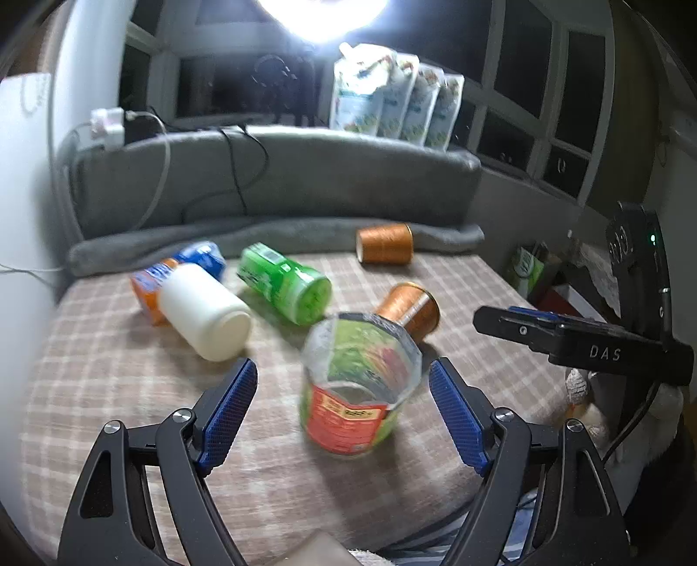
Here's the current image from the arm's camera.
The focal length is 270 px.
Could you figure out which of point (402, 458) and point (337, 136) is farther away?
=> point (337, 136)
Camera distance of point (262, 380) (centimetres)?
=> approximately 24.1 cm
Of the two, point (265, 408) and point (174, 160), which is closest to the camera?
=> point (265, 408)
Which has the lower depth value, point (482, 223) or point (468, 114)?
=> point (482, 223)
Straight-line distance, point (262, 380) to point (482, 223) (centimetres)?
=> approximately 60.5 cm
